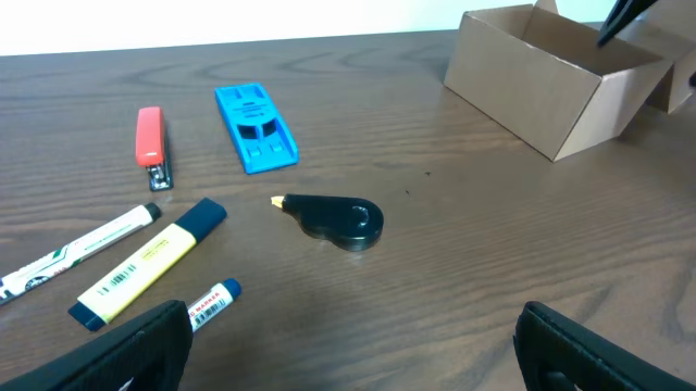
Was the camera aimed too far right to have the box at pixel (561, 90) centred?
no

Starting at the middle of the photo, does the path to the box at pixel (561, 90) head away from or towards the right border?
towards

